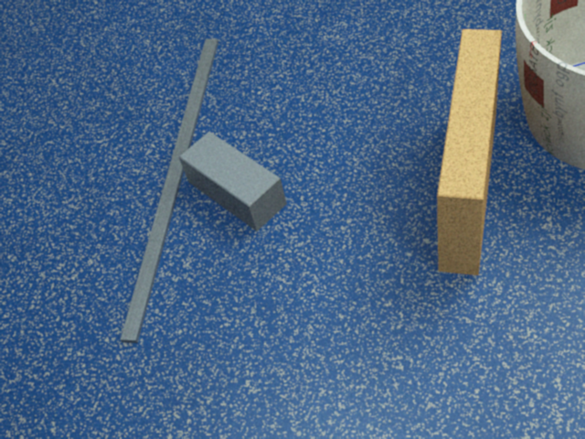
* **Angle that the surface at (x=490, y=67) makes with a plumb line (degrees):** 90 deg
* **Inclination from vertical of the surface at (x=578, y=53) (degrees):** 13 deg
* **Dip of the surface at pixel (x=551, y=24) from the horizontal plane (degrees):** 82 deg
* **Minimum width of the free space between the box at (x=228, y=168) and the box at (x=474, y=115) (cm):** 11.3 centimetres
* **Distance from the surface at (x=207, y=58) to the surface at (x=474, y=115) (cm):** 27.2 centimetres
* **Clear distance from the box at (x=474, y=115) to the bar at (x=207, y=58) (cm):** 19.4 centimetres
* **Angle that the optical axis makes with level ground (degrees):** 53 deg
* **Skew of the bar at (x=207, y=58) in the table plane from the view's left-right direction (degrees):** 82 deg
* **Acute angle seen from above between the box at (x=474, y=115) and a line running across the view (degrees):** 77 deg
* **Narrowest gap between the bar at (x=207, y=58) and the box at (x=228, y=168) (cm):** 0.6 centimetres
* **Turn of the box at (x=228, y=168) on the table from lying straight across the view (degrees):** 44 deg
